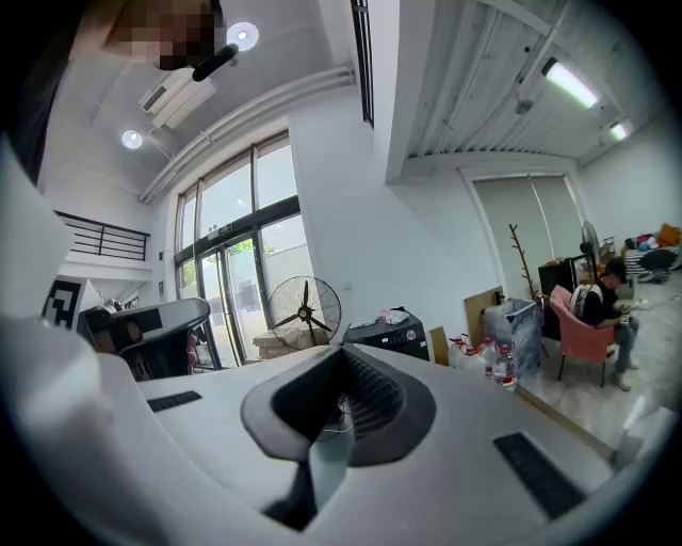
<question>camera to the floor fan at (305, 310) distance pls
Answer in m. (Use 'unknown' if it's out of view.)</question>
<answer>2.15</answer>
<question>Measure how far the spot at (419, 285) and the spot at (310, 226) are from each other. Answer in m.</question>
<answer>2.03</answer>
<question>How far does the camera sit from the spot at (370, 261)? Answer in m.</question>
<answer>2.50</answer>
